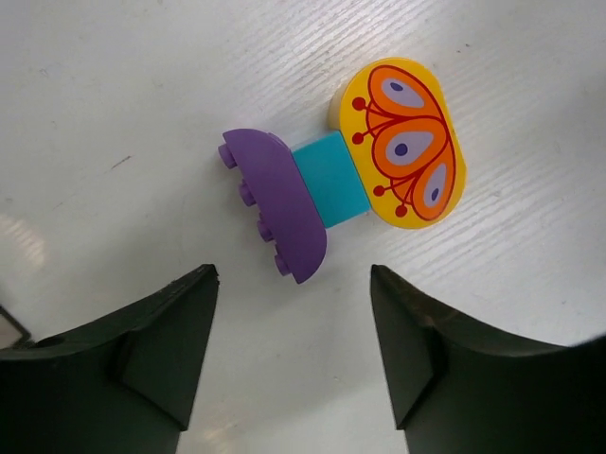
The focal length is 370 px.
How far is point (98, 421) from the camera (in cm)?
6.8
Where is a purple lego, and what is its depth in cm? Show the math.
Location: (272, 184)
Endpoints: (242, 129), (315, 271)
Size in pixels = sqrt((315 - 242)**2 + (271 - 129)**2) = 160 px
True size ~ 5.9 cm
Distance from the camera = focal length * true size / size in pixels = 370 * 5.9 / 160 = 13.6 cm
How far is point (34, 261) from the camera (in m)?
0.167
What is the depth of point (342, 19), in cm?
14.9
